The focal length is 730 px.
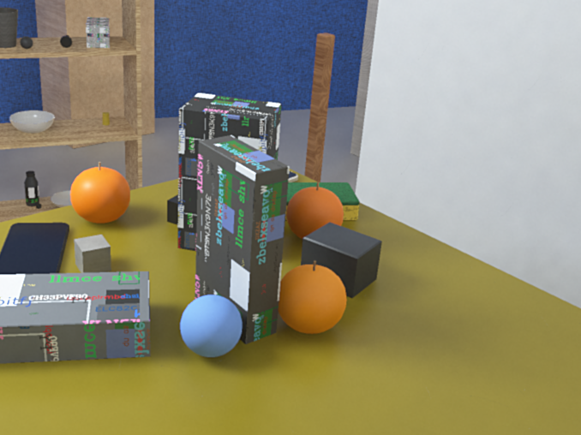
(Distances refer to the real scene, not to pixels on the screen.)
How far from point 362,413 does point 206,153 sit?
0.892 feet

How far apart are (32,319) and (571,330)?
536mm

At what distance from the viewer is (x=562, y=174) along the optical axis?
41.12 inches

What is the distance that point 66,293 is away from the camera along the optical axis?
68.0 cm

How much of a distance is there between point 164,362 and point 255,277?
113 mm

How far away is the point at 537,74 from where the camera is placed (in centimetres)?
103.5

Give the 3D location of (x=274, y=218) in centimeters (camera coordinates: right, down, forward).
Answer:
(-1.4, 0.1, 65.5)

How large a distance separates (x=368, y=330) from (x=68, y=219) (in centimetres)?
41.1

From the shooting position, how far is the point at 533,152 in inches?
42.15

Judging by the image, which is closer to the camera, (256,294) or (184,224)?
(256,294)

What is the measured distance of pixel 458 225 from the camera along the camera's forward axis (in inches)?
47.41

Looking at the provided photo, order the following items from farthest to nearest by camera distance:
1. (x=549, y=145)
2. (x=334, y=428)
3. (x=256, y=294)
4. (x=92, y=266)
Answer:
(x=549, y=145) > (x=92, y=266) > (x=256, y=294) > (x=334, y=428)

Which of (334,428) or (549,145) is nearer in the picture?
(334,428)

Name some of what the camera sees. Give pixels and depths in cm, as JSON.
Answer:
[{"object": "block", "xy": [92, 254], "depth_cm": 78.0}, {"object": "box", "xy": [51, 318], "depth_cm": 64.2}]

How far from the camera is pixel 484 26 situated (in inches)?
42.49

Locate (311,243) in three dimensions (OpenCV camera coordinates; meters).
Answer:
(0.023, 0.029, 0.794)

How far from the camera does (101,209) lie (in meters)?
0.869

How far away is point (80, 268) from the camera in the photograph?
0.793 meters
